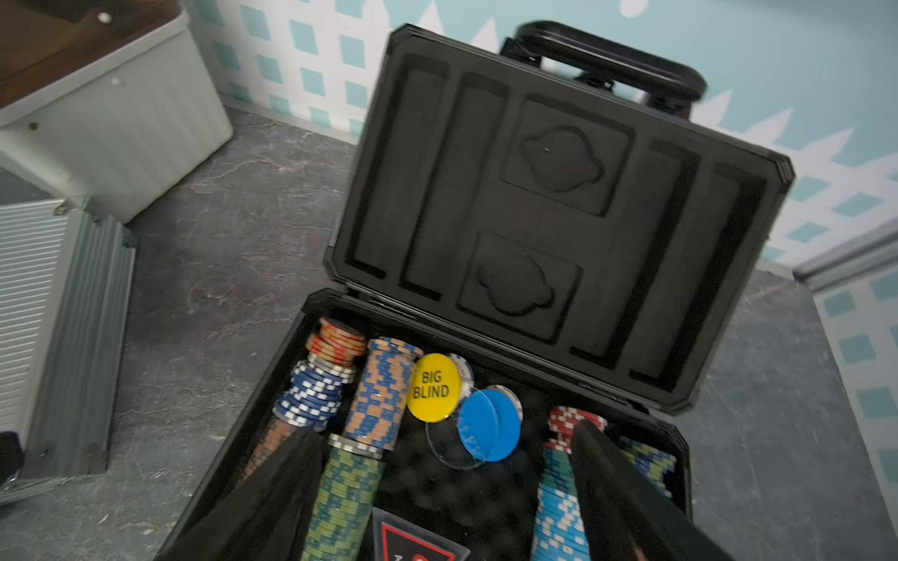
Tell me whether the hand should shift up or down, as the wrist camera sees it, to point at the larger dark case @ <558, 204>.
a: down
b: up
b: up

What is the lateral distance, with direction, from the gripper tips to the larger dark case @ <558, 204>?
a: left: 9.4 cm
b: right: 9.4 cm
b: right: 9.4 cm

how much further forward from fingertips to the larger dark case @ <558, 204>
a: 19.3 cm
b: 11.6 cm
a: 19.3 cm

